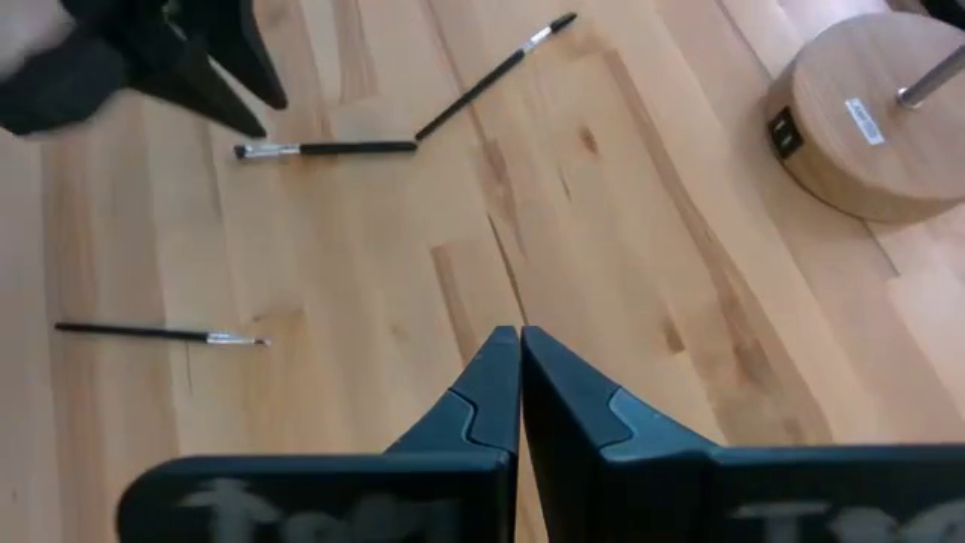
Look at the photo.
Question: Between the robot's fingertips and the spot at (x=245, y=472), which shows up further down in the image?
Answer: the spot at (x=245, y=472)

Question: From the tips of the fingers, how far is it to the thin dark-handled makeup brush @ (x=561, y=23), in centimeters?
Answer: around 33.8 centimeters

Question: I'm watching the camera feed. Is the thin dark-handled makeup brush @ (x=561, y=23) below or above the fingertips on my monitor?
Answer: above

